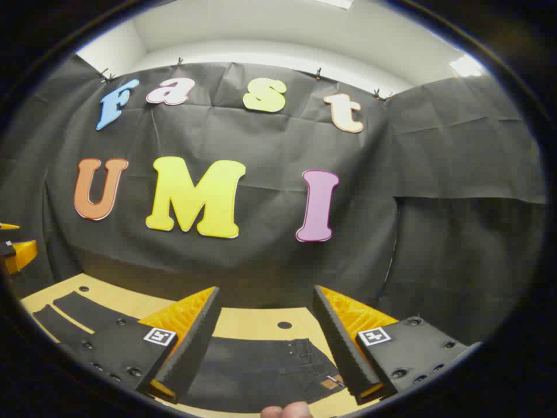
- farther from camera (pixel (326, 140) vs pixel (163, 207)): pixel (326, 140)
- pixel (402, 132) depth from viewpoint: 0.91 m
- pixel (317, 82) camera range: 0.93 m
